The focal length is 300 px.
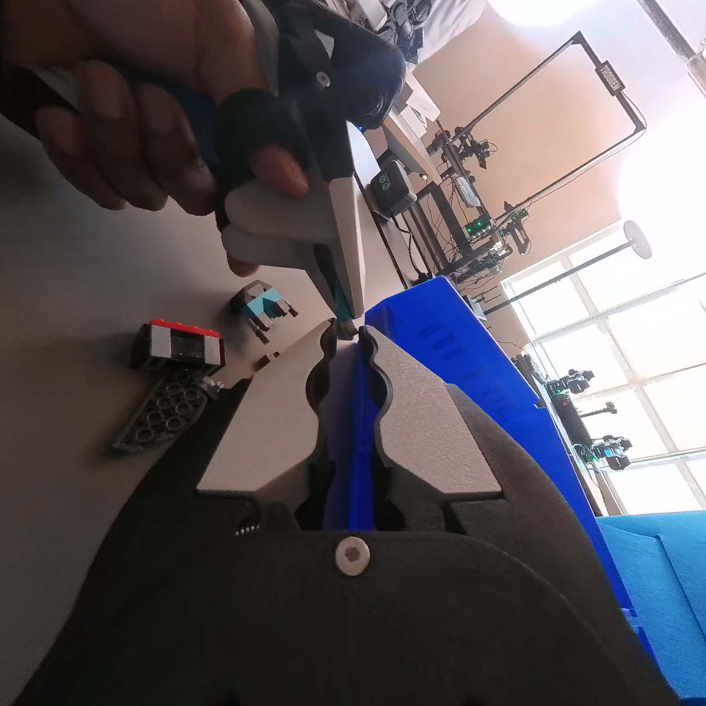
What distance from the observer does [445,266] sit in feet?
9.917

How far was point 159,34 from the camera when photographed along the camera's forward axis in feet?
0.361

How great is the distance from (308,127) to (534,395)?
0.379 metres

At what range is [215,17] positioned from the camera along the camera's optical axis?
0.365ft

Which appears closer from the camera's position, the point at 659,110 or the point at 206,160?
the point at 206,160

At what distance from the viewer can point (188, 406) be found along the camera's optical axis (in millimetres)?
142

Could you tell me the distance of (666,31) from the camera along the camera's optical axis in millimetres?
2427

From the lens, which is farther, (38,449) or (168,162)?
(168,162)

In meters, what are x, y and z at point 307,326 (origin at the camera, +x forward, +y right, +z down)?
(0.252, -0.038, -0.023)

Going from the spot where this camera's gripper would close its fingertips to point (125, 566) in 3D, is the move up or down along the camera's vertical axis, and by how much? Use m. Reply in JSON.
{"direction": "down", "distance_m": 0.052}

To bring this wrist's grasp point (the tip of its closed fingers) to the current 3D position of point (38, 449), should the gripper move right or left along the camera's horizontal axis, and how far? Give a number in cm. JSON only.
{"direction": "left", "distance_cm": 11.1}

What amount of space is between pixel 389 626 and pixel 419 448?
3.7 centimetres

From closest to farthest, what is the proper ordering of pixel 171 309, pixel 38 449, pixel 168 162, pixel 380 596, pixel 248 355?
pixel 380 596
pixel 38 449
pixel 168 162
pixel 171 309
pixel 248 355

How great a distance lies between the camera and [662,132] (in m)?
2.613

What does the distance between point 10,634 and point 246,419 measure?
9.6 centimetres

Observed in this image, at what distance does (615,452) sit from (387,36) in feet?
8.920

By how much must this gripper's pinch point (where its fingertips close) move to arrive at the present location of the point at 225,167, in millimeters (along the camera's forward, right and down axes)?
(-19, -56, -69)

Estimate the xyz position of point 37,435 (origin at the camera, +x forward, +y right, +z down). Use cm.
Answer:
(10.7, -11.4, 3.0)

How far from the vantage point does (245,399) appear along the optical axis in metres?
0.087

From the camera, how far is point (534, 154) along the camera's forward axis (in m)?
3.028

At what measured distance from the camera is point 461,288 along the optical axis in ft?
11.009

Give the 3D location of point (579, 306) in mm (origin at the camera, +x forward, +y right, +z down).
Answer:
(3205, 2453, -499)

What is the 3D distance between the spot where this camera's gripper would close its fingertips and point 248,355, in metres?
0.079

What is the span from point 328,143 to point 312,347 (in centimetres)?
9.4

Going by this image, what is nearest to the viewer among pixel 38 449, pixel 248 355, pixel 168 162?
pixel 38 449

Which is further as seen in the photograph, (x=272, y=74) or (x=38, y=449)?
(x=272, y=74)

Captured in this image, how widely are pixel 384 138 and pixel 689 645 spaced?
3.547 m
